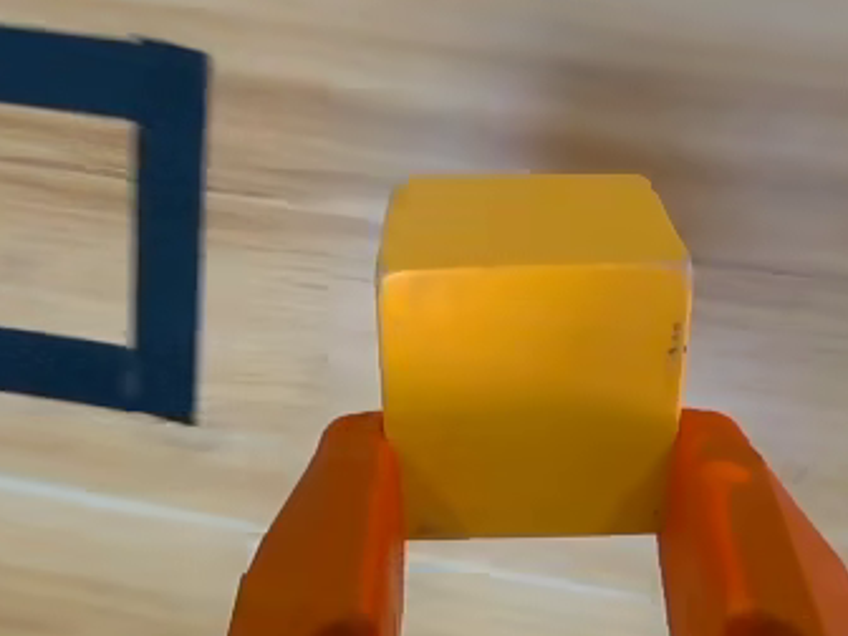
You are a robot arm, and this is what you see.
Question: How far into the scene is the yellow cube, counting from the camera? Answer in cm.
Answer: 12.5

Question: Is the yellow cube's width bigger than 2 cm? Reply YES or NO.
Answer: YES.

